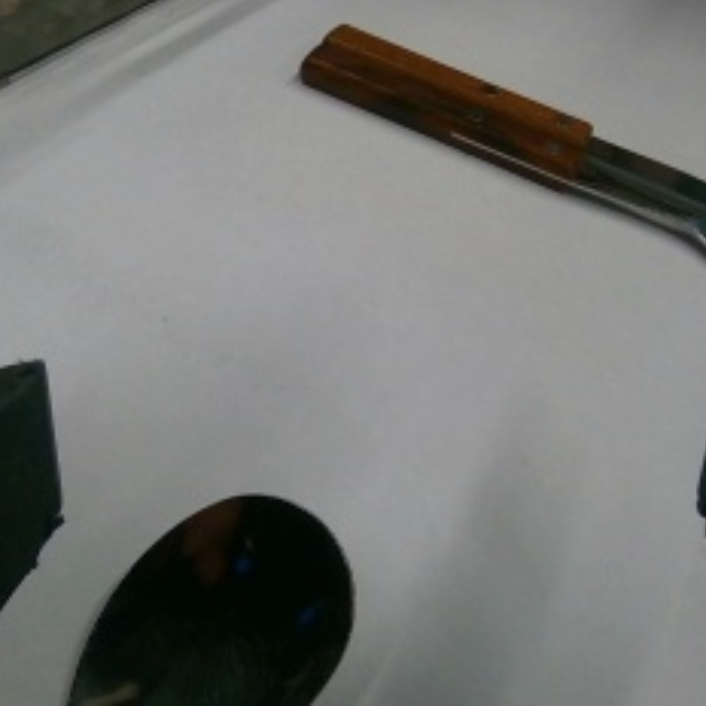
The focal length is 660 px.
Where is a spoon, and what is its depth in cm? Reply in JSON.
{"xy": [217, 616], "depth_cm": 10.5}
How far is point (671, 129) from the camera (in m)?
0.244
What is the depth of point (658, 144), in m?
0.236
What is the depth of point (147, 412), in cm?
14.4
